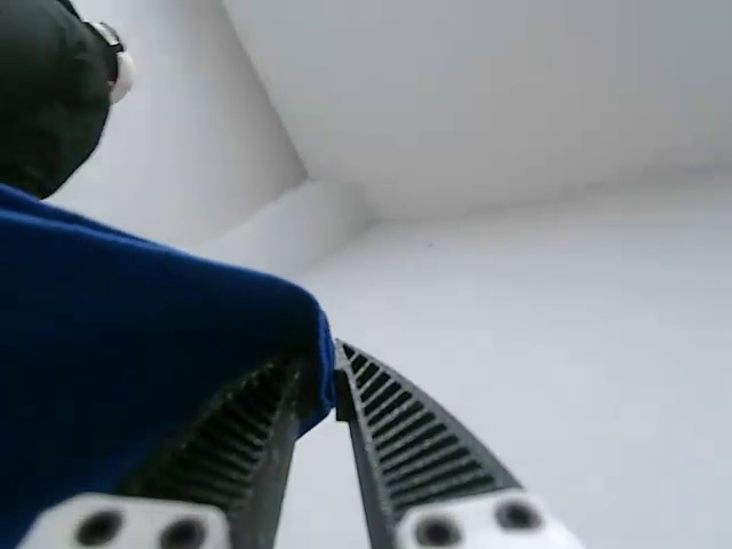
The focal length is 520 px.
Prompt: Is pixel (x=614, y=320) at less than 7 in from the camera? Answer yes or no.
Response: No

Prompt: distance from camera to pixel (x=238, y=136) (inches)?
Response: Approx. 41.5 in

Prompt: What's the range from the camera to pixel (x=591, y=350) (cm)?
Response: Approx. 44.4 cm

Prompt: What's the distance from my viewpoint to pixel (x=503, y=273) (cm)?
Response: Approx. 64.4 cm

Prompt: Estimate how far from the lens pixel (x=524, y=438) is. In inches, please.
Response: Approx. 15.3 in

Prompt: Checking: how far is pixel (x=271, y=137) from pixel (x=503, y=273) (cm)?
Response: Approx. 65.4 cm

